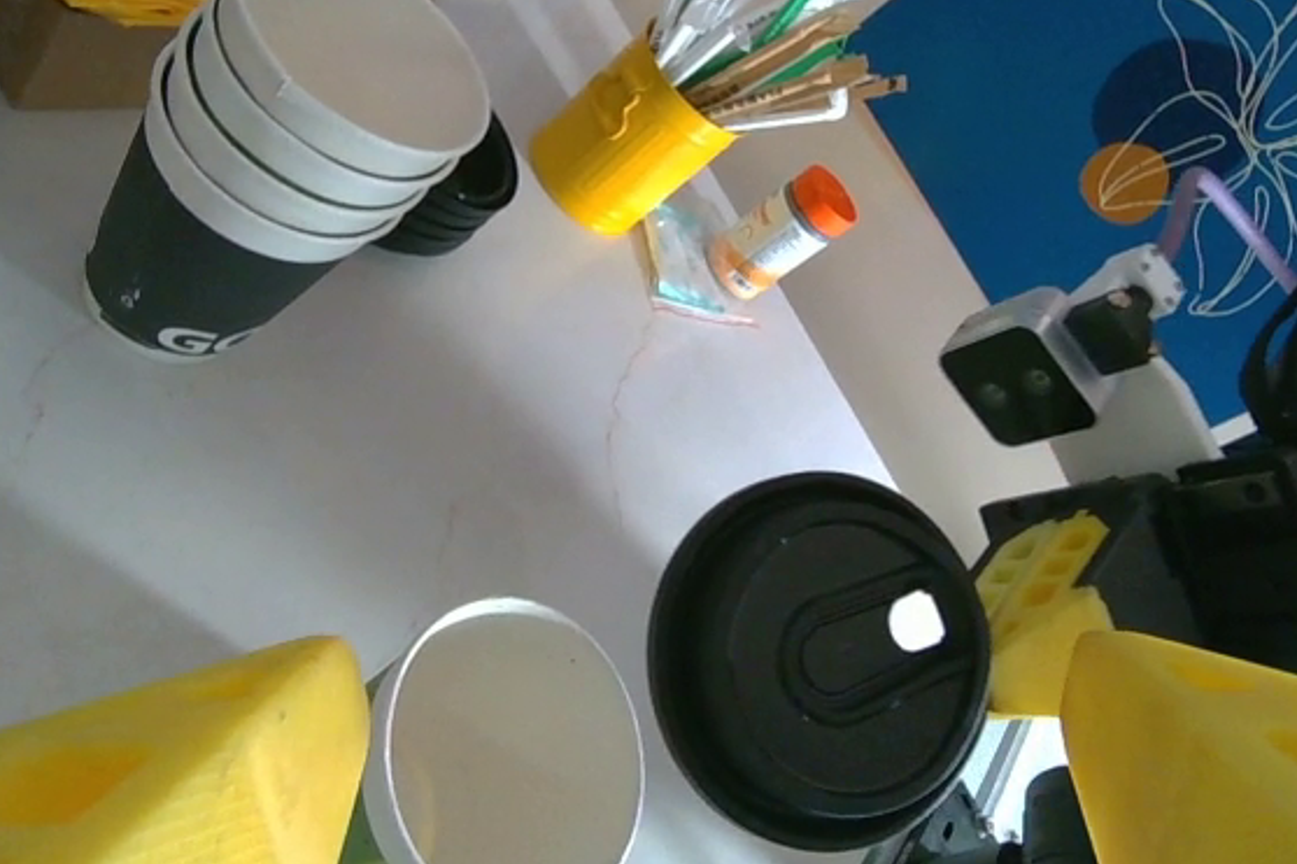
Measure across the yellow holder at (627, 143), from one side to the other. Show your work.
True size: about 8.5 cm
Opposite edges: (575, 95), (668, 193)
Apparent size = sqrt((668 - 575)^2 + (193 - 95)^2) = 135 px
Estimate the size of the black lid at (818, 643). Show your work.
True size: about 8.4 cm
Opposite edges: (818, 473), (818, 848)
Apparent size = 848 - 473 = 375 px
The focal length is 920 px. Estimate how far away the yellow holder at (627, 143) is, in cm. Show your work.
Distance from the camera = focal length * true size / apparent size = 920 * 8.5 / 135 = 57.9 cm
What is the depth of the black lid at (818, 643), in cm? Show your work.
Distance from the camera = focal length * true size / apparent size = 920 * 8.4 / 375 = 20.6 cm
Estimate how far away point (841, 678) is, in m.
0.211
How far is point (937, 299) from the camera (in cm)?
76.5
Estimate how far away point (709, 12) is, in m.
0.475
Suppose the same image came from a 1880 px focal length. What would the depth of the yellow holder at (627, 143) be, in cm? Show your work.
Distance from the camera = focal length * true size / apparent size = 1880 * 8.5 / 135 = 118.4 cm
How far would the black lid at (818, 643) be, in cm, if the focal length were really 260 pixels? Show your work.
Distance from the camera = focal length * true size / apparent size = 260 * 8.4 / 375 = 5.8 cm
